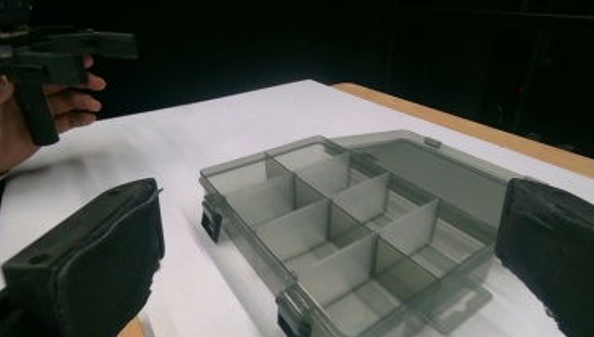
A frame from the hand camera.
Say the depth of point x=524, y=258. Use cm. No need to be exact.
Around 7cm
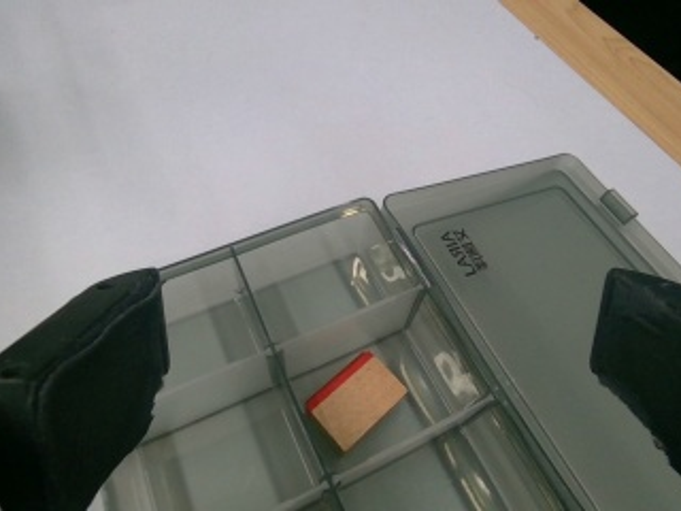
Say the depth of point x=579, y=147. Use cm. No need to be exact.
Around 29cm
